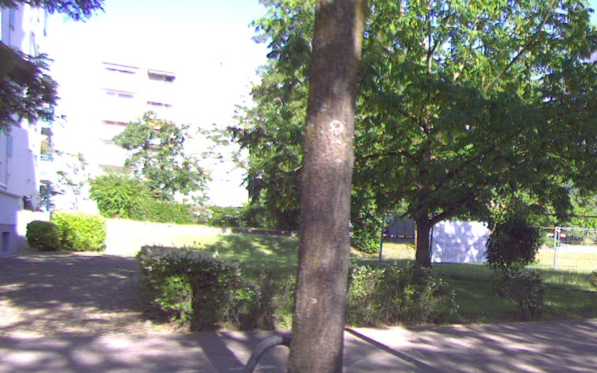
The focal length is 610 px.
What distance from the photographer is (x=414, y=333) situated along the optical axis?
27.7 feet

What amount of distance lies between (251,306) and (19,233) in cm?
2033

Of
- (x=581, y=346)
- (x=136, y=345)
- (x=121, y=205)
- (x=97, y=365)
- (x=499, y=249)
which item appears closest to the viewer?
(x=97, y=365)

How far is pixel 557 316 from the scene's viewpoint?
10.8 m

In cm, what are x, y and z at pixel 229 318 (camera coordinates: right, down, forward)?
(-99, 187, 918)

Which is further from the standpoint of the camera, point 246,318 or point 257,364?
point 246,318

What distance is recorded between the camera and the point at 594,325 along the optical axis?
9591 millimetres

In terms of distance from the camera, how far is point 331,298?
3.64 meters

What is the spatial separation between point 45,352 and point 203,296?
6.80 feet

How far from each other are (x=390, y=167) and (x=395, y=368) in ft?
28.6

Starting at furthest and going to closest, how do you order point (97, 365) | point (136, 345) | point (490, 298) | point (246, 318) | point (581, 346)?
1. point (490, 298)
2. point (246, 318)
3. point (581, 346)
4. point (136, 345)
5. point (97, 365)

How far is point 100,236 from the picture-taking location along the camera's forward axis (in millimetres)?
25843

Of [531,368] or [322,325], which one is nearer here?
[322,325]

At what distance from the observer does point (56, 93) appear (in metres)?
10.5

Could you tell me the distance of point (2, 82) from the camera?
10.4 meters

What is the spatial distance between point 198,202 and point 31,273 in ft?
108

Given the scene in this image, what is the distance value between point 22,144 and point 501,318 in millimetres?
27619

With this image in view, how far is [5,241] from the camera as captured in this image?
20832 mm

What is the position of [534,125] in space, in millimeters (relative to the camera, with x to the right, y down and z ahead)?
(4007, -1026, 10061)

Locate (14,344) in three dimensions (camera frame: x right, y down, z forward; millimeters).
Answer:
(-3038, 1689, 7207)

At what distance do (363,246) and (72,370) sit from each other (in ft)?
84.4

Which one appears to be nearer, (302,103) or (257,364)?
(302,103)

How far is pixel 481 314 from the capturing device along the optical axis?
35.2 feet
